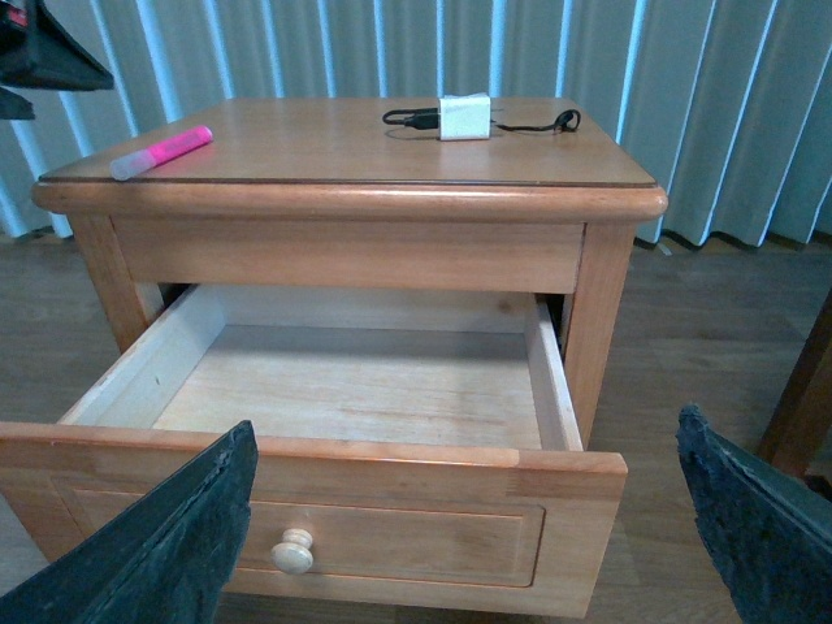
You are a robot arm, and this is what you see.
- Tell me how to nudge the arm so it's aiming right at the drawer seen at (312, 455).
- About 2.5 inches left and 5.3 inches down.
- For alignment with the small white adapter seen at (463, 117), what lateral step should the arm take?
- 1.4 inches right.
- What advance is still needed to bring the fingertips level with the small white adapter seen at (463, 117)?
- Around 17.5 inches forward.
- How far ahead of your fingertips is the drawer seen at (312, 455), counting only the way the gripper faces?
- 5.1 inches.
